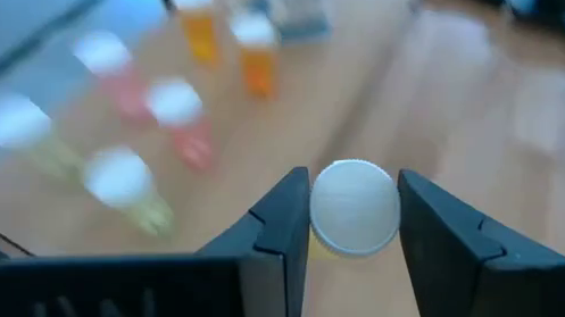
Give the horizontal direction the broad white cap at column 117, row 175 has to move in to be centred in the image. right
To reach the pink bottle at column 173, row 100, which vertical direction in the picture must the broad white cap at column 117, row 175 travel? up
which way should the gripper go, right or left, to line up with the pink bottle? left
